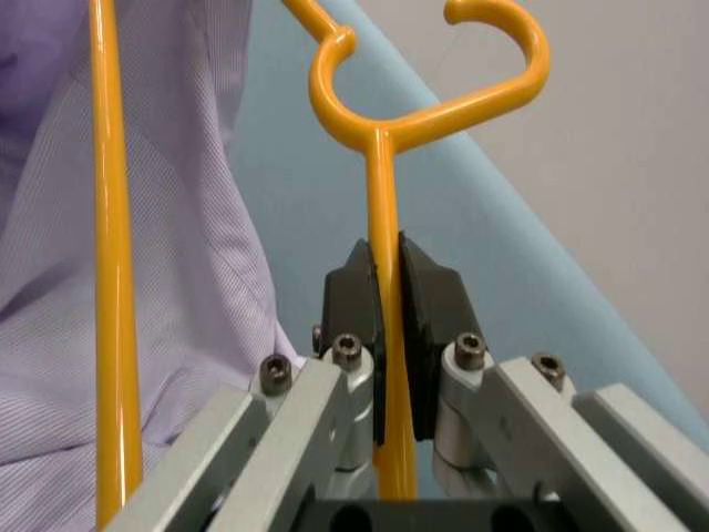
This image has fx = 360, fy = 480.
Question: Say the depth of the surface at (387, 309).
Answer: ~12.2 centimetres

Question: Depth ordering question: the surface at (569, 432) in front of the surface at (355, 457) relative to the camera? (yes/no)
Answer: yes

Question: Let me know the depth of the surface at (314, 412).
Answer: ~7.0 centimetres

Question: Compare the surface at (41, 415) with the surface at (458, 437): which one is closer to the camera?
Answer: the surface at (458, 437)

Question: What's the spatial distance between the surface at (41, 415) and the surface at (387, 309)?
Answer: ~23.2 centimetres

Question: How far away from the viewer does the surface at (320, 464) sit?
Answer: ~7.0 centimetres

